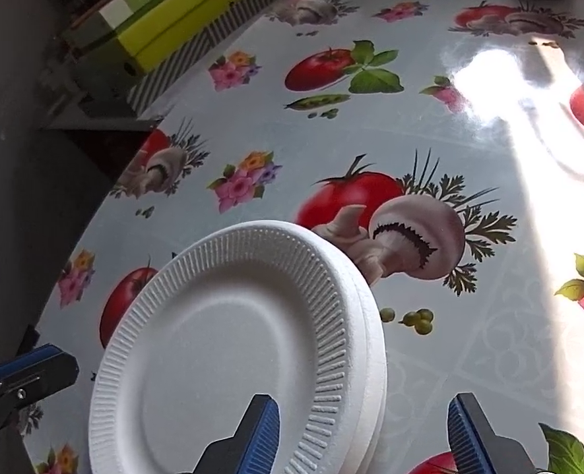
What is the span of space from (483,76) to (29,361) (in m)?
0.347

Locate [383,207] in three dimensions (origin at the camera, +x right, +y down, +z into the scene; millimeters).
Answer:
(49, -16, 218)

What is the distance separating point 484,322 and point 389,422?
5.9 centimetres

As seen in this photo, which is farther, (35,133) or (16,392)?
(35,133)

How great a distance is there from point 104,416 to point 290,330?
13.0cm

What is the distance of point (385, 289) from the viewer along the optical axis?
7.38 inches

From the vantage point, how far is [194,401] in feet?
0.636

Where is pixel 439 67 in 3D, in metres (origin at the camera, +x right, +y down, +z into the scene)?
(0.106, -0.134, 0.278)

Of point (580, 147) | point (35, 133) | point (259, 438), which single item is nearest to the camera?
point (259, 438)

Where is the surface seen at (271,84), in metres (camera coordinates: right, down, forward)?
(-0.023, -0.144, 0.365)

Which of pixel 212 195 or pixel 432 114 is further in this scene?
pixel 212 195

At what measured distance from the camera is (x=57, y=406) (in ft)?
0.836

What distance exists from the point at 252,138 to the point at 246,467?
0.273 meters

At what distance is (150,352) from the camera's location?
0.742ft

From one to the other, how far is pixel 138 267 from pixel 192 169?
9.5 centimetres

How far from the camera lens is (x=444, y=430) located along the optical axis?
138 millimetres

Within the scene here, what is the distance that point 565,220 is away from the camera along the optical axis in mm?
164

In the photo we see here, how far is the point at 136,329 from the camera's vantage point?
0.234 metres

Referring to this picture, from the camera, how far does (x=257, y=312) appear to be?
0.196 m

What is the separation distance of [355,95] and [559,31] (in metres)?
0.188

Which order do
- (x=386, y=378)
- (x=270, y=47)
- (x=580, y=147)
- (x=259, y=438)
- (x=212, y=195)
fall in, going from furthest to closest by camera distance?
(x=270, y=47), (x=212, y=195), (x=580, y=147), (x=386, y=378), (x=259, y=438)

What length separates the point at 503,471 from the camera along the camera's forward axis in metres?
0.067
